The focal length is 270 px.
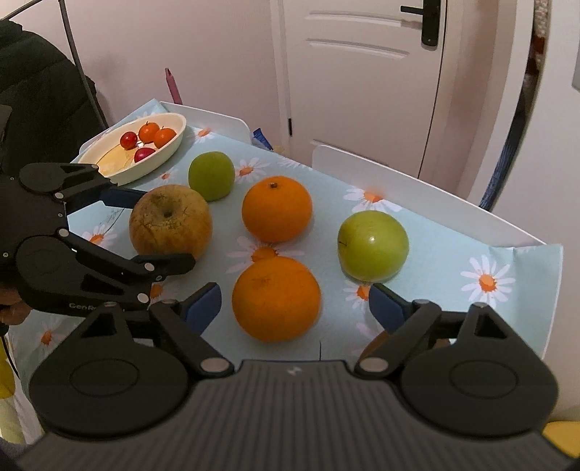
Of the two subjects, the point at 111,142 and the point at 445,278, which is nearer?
the point at 445,278

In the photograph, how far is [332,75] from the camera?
43.57 inches

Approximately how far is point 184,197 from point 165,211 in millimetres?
20

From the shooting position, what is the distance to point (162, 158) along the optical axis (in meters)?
0.330

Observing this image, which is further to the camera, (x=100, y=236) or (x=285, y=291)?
(x=100, y=236)

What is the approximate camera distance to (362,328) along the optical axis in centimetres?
17.9

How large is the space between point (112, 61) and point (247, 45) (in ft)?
2.095

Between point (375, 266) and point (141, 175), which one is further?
point (141, 175)

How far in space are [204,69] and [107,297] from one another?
1.117 meters

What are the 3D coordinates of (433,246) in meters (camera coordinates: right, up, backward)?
(0.127, -0.022, -0.221)

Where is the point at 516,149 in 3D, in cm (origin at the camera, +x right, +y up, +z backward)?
(23.5, 7.7, -20.4)

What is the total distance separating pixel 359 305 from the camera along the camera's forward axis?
7.57 inches

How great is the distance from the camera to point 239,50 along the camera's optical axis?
103.6 cm

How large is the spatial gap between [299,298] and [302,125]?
139.3 centimetres

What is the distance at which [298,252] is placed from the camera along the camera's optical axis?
23.2 centimetres

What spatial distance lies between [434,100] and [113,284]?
1127 millimetres

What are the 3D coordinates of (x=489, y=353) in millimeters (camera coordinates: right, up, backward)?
(52, -34, -50)

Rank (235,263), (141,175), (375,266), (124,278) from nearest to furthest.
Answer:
(124,278) < (375,266) < (235,263) < (141,175)

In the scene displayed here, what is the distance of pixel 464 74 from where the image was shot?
0.727 metres

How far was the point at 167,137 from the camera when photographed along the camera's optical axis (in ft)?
1.172

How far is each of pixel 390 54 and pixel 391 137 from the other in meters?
0.382

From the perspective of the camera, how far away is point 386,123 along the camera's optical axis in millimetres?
1097

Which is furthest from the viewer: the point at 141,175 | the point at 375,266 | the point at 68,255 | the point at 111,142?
the point at 111,142
